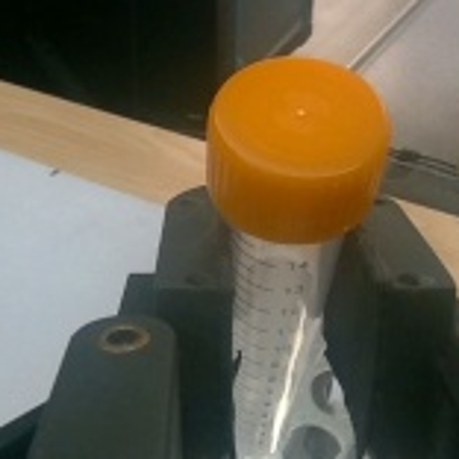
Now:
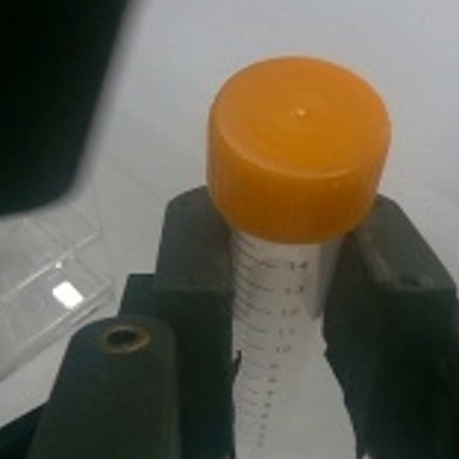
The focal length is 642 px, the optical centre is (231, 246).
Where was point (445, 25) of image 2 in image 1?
hidden
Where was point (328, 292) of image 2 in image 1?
on the gripper
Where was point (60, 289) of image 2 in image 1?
out of view
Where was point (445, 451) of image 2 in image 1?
on the gripper
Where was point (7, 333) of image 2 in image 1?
out of view
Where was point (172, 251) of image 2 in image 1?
on the gripper
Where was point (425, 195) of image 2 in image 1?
out of view
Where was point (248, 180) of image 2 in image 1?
moved
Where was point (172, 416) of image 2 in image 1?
on the gripper
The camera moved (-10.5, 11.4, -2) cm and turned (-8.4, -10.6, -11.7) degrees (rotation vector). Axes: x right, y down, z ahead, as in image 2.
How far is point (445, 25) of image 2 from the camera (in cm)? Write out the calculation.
Same point in image 1: hidden, so can't triangulate
Depth ~ 34.0 cm
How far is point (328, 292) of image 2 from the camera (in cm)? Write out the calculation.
Same point in image 1: it moves with the camera, so can't triangulate
Depth ~ 9.4 cm
